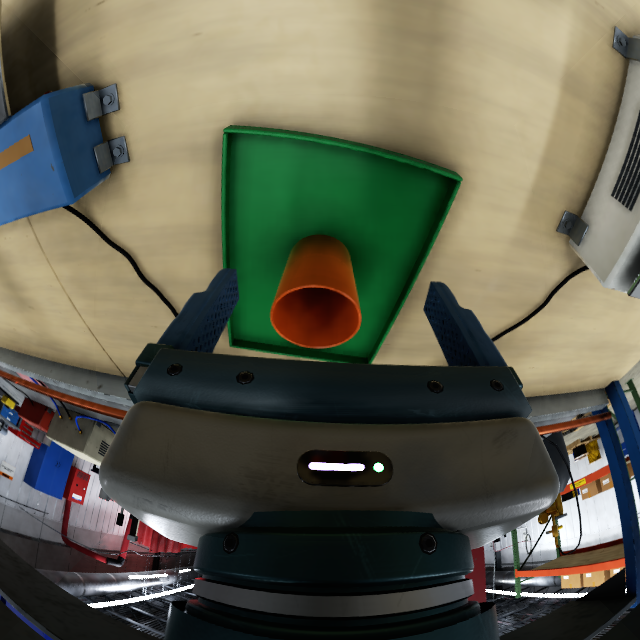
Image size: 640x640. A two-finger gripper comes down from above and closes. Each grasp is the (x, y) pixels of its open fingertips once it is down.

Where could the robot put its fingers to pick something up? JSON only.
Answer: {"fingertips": [[266, 291], [368, 298]]}

